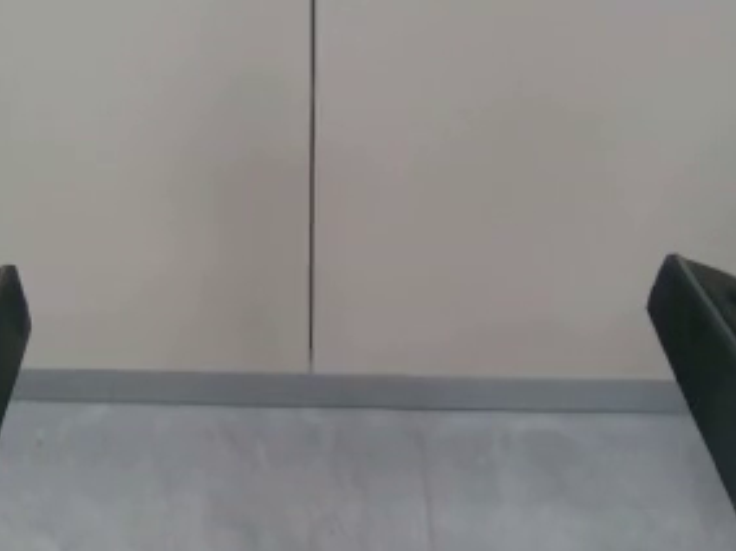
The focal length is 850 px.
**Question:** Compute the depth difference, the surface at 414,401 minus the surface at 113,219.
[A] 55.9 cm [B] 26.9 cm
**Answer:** B

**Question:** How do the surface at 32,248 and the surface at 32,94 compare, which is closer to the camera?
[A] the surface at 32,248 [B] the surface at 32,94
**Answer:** B

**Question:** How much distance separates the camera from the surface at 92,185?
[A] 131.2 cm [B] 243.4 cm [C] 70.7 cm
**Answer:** C

